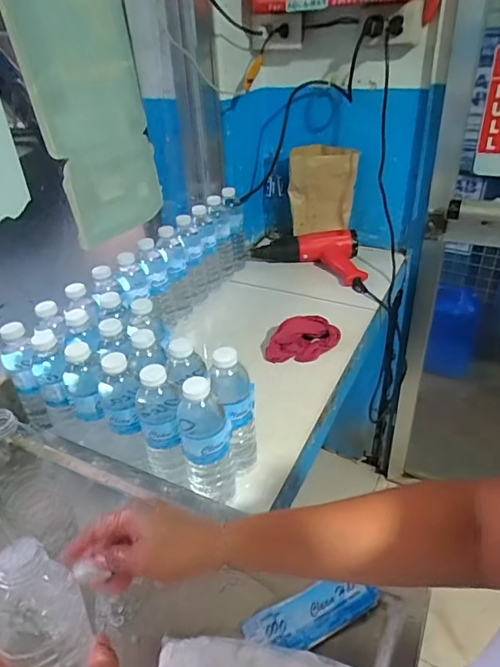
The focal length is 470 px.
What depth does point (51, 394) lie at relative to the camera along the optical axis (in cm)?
66.5

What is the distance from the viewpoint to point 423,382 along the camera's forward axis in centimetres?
200.2

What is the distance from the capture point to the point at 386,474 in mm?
1653

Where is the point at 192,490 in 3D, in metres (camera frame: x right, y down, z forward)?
(-0.075, 0.205, 0.616)

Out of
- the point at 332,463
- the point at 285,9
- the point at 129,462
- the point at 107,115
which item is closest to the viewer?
the point at 129,462

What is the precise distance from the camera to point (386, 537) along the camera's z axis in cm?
37.6

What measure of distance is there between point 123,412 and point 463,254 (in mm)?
1753

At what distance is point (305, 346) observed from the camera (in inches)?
35.57

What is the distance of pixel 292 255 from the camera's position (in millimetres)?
1204

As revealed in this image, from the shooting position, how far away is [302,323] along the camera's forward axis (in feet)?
2.962

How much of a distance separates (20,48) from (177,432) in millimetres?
571

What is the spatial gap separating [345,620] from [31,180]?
0.709 m

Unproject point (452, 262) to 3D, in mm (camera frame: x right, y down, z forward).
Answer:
(843, -297, 1953)

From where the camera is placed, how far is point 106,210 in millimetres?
835

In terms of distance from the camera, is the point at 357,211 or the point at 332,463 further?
the point at 332,463

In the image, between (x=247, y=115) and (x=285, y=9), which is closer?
(x=285, y=9)

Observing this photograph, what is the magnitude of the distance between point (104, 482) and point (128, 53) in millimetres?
739

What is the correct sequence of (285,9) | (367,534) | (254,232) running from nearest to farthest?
(367,534) → (285,9) → (254,232)

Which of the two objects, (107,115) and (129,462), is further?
(107,115)

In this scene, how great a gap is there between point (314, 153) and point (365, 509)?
0.956 m

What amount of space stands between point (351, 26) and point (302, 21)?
10.6 centimetres

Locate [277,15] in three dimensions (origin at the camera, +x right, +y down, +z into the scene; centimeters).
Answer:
(5.9, -68.5, 101.3)

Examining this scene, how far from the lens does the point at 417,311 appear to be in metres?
1.441
